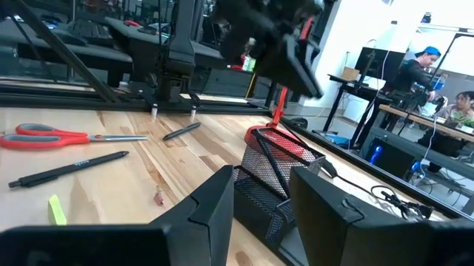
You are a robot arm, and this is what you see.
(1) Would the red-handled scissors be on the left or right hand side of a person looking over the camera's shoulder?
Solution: Left.
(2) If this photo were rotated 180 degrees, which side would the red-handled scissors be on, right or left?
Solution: Right.
